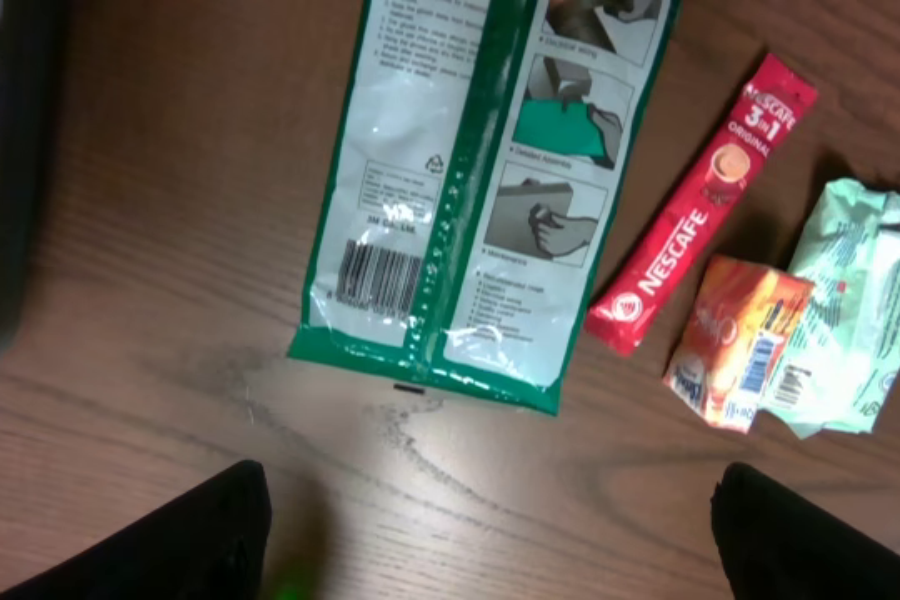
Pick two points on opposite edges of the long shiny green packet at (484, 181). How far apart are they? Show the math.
True size ≈ 13.1 cm
Edge pixels: (335, 149), (614, 209)
Size in pixels = √((614 − 335)² + (209 − 149)²) = 285 px
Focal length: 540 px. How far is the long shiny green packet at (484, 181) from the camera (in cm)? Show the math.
Depth = focal length × true size / size in pixels = 540 × 13.1 / 285 = 24.8 cm
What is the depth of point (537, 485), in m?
0.303
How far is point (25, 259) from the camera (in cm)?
25.0
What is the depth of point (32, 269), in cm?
25.9
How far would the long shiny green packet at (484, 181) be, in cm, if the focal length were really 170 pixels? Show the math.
Depth = focal length × true size / size in pixels = 170 × 13.1 / 285 = 7.8 cm
